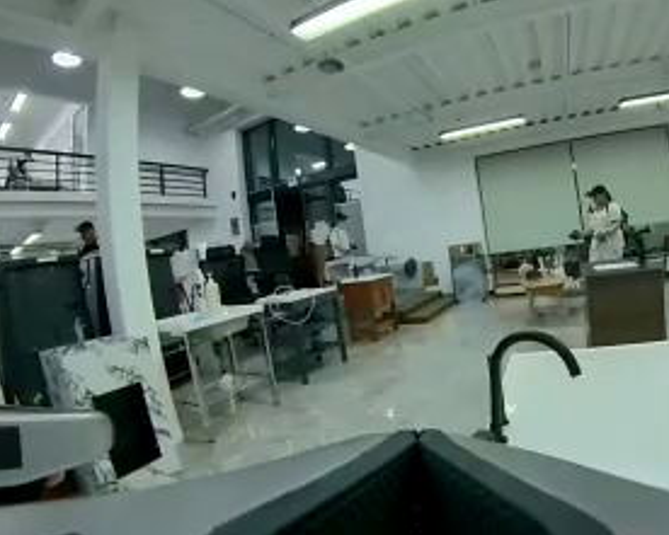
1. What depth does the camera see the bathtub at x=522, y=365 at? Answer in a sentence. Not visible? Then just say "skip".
skip
2. Find the faucet. Give the pixel, then the depth in metres. Not visible? Then just say "skip".
x=495, y=393, 0.75 m
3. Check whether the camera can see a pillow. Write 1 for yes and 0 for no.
0
